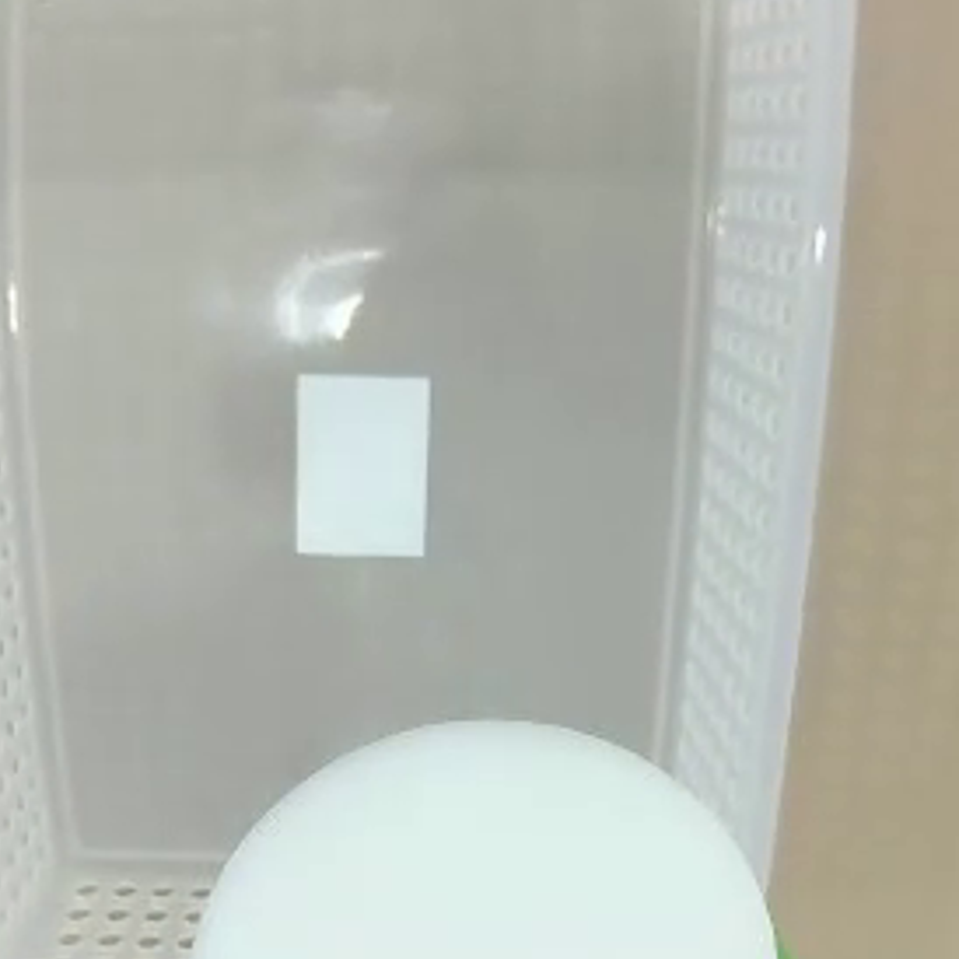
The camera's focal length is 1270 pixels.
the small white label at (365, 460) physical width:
4 centimetres
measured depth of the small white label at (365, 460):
34 centimetres
